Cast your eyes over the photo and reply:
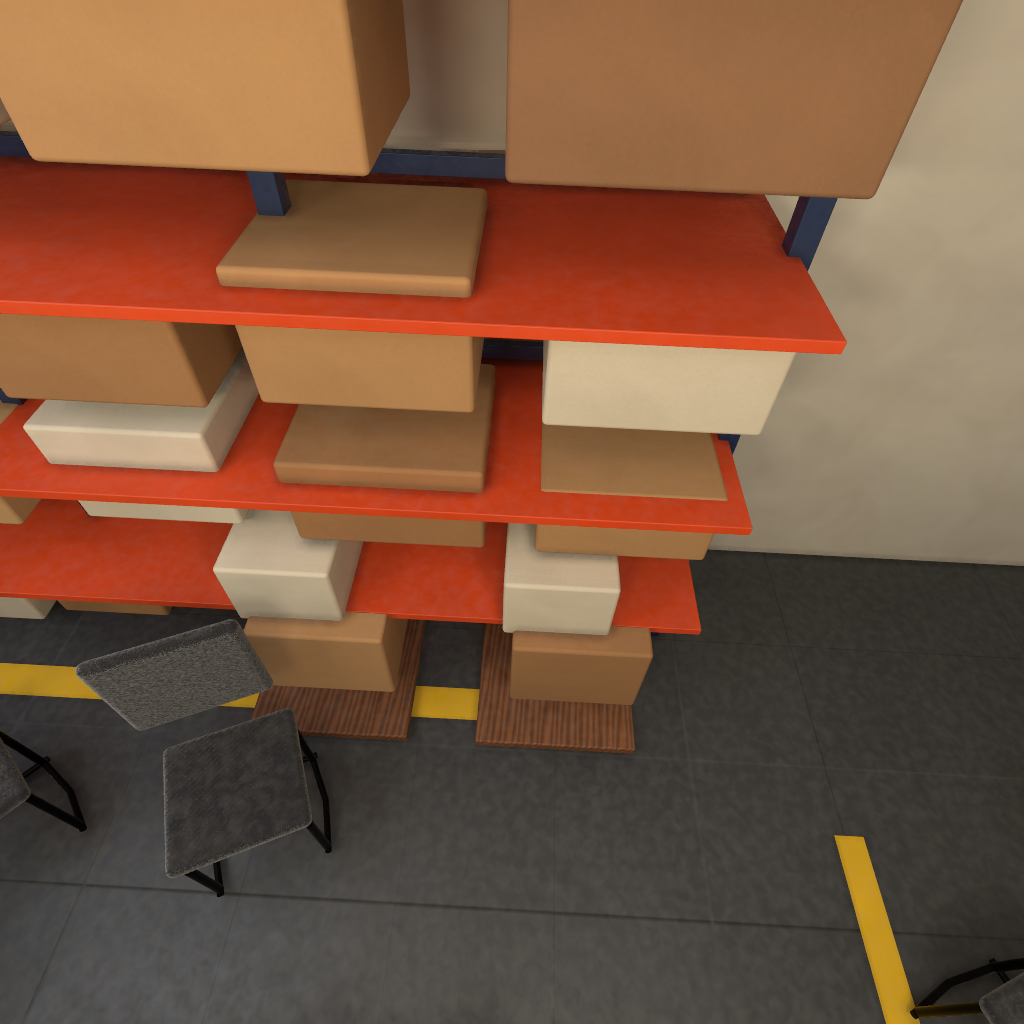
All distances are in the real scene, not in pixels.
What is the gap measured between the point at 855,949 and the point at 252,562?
2.61 meters

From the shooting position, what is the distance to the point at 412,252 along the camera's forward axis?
4.855 feet

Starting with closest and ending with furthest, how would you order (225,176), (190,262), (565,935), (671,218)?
(190,262), (671,218), (225,176), (565,935)

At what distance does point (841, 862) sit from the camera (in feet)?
8.02

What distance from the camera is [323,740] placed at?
2712mm

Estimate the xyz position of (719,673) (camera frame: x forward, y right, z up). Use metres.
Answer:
(2.977, 1.016, -0.791)

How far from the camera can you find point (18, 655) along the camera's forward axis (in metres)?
2.94

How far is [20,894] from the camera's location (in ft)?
7.55

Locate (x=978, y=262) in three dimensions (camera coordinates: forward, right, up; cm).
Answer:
(218.3, 167.5, 89.6)

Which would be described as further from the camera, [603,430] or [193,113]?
[603,430]

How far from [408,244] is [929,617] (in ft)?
10.65

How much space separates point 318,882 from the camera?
2.35 m

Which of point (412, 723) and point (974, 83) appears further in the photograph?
point (412, 723)

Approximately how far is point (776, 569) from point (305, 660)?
2.52 metres

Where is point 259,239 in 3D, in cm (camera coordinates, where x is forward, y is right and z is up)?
(150.4, -62.4, 67.4)

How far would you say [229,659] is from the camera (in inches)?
74.27

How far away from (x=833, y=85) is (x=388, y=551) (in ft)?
6.58

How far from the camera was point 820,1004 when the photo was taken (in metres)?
2.15

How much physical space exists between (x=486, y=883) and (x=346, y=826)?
611mm

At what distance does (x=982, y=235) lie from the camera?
6.931 feet

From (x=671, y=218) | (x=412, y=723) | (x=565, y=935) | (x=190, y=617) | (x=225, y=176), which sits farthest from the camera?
(x=190, y=617)

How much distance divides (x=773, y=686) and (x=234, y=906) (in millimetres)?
2485

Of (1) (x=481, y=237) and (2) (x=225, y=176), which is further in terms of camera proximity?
(2) (x=225, y=176)
